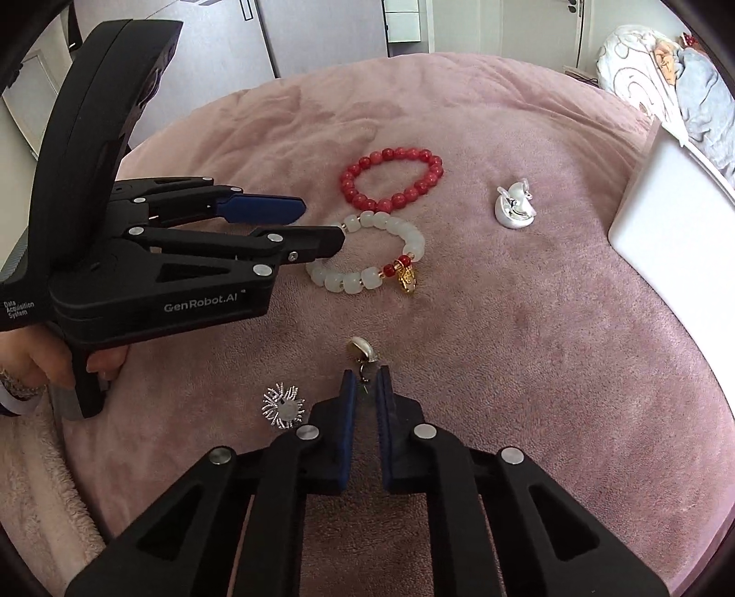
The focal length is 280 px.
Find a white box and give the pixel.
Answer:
[665, 230]

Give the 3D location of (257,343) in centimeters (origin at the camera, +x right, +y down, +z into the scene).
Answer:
(-5.2, 1.8, 12.7)

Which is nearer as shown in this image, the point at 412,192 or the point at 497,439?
the point at 497,439

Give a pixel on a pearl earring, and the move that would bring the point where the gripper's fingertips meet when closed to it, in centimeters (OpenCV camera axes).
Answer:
(361, 351), offset (-0.4, -1.7, -1.2)

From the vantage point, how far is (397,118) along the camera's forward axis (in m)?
0.222

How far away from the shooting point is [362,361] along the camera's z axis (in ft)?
0.392

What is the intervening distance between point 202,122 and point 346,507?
40.9cm

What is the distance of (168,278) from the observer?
76 millimetres

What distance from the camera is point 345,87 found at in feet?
0.848

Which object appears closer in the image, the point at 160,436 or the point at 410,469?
the point at 410,469

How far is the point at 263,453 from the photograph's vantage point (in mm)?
73

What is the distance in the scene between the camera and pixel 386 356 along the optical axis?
120mm

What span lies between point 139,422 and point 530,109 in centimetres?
44.2

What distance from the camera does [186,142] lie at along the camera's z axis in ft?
0.796

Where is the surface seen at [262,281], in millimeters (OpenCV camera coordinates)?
(-35, -8, 89)

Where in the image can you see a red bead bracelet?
(392, 178)

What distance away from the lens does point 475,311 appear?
126mm

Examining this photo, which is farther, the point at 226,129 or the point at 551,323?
the point at 226,129

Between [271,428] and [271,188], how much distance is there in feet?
0.509

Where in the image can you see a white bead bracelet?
(368, 257)

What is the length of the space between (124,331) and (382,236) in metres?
0.133

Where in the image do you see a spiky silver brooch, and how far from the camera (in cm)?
(282, 407), 11.2 cm

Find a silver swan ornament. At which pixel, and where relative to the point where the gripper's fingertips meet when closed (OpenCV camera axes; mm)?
[514, 207], offset (90, -97, 20)
